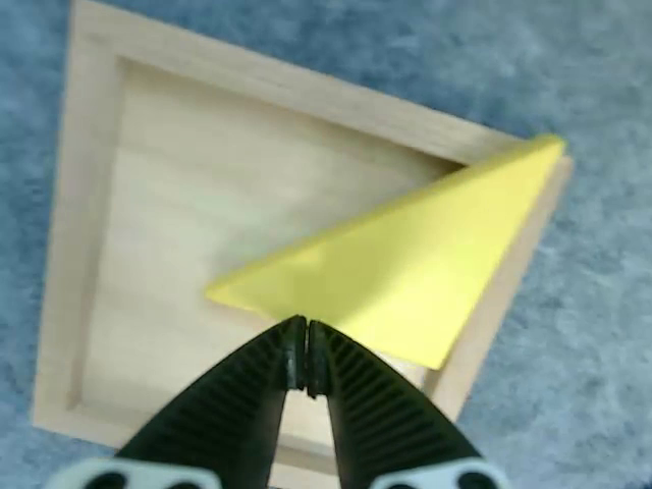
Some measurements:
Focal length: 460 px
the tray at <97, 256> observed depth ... 12.4 centimeters
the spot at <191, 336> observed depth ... 13.4 centimeters
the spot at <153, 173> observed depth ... 11.8 centimeters
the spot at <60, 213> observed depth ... 11.5 centimeters
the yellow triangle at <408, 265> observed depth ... 11.6 centimeters
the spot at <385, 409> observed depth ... 9.0 centimeters
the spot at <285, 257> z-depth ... 11.8 centimeters
